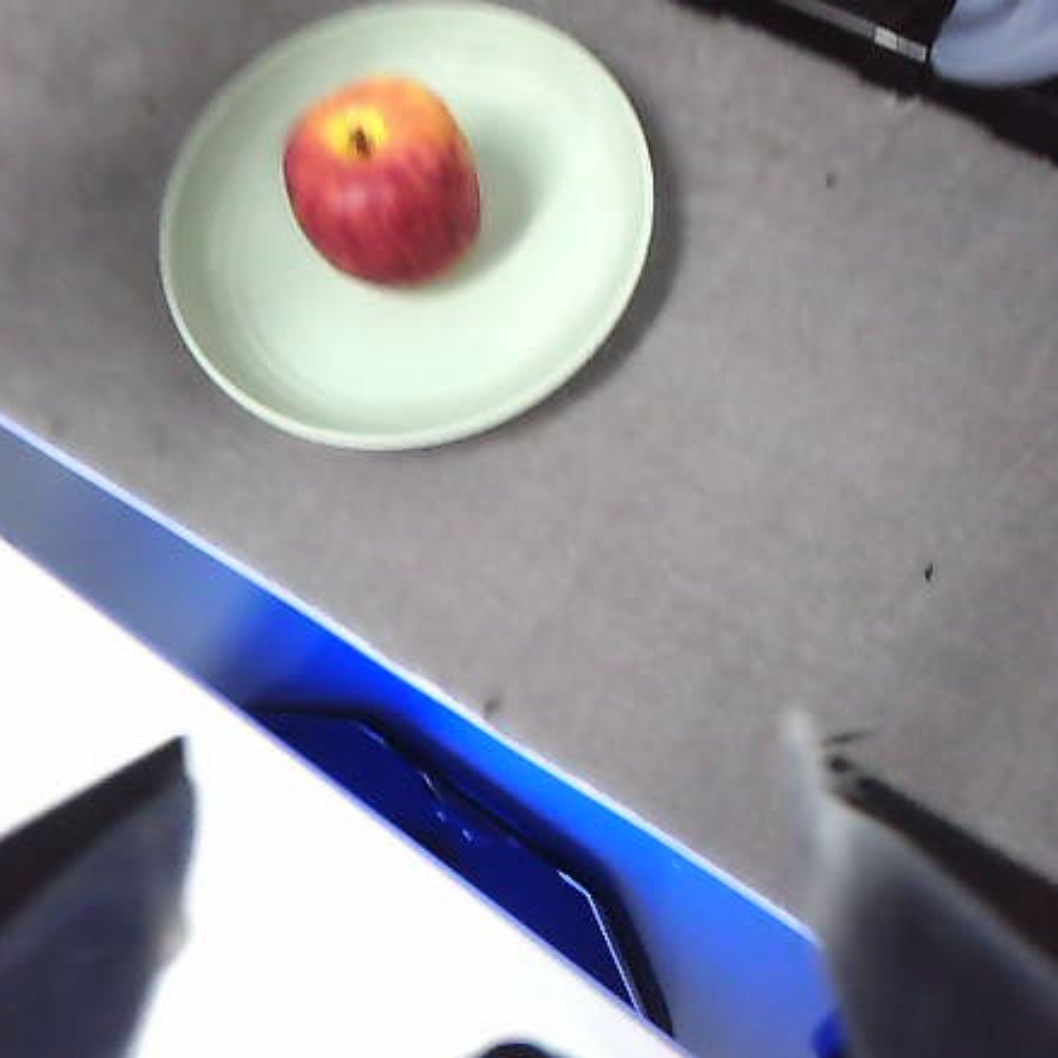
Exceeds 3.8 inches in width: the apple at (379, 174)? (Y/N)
N
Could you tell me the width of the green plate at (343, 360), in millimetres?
Just about 198 millimetres.
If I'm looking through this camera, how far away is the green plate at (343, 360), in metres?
0.437 metres from the camera.
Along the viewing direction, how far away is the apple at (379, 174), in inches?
Its depth is about 15.1 inches.
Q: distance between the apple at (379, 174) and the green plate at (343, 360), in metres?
Close to 0.080 metres.
